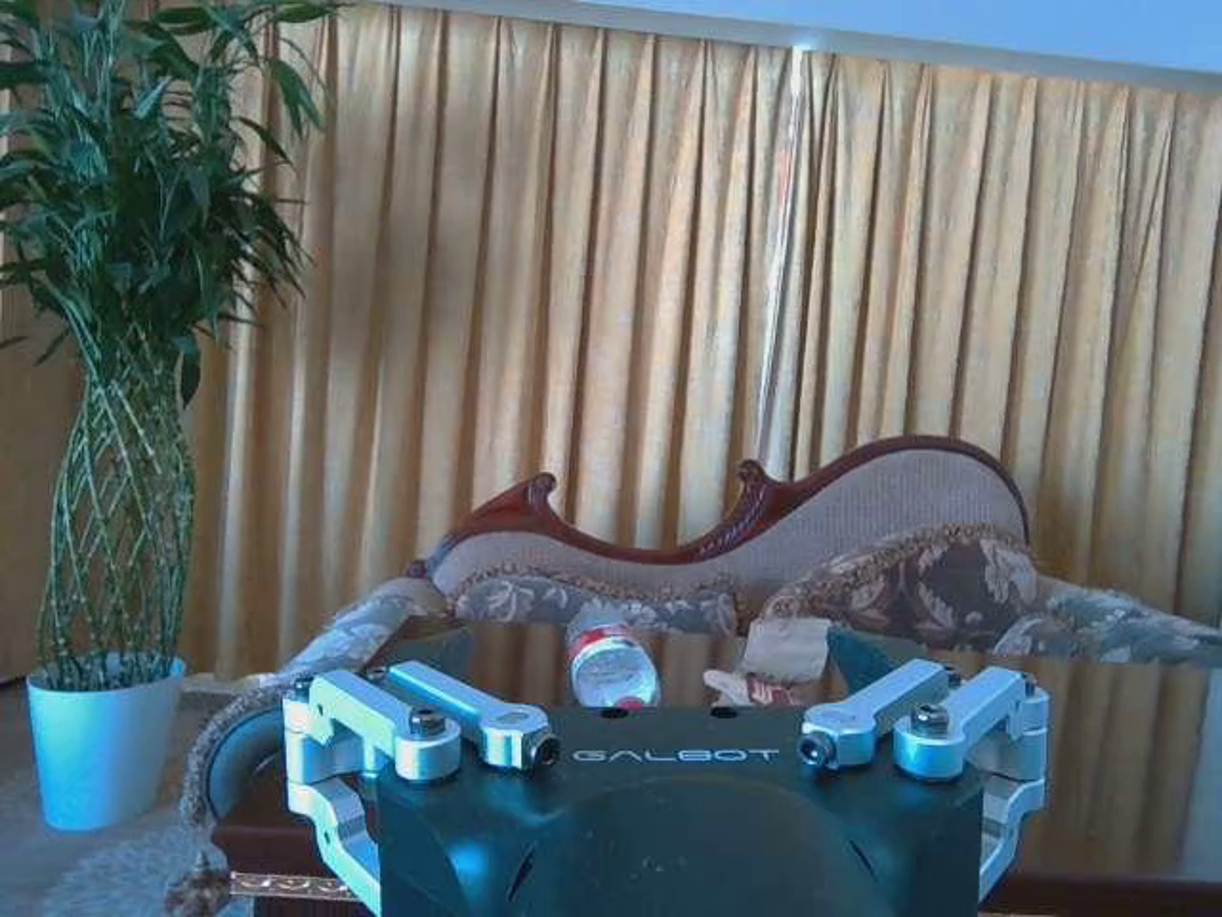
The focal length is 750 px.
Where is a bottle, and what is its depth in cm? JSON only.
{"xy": [613, 673], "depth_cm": 62.0}
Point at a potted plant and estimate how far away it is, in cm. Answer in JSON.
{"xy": [146, 237], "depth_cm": 170.7}
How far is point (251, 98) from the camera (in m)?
2.41
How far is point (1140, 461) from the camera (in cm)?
269.8
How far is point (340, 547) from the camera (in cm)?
254.8
